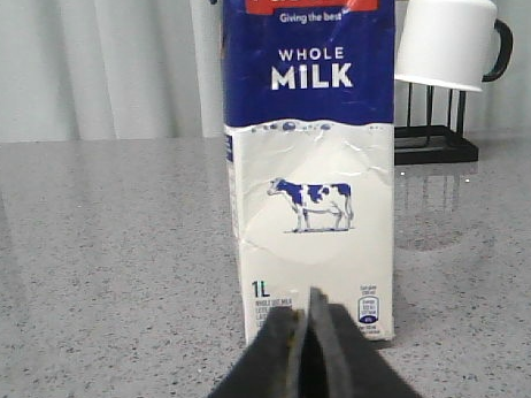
Input: Would the tool's pointing direction hit within 35 millimeters of the milk at (308, 30)? True or false?
Output: false
Input: Ignoring left-right and up-down, how far ahead of the fingers along the gripper's axis is the milk at (308, 30) (mm)? Answer in a sentence.
Output: The remaining forward travel before the fingers are even with the milk at (308, 30) is 154 millimeters.
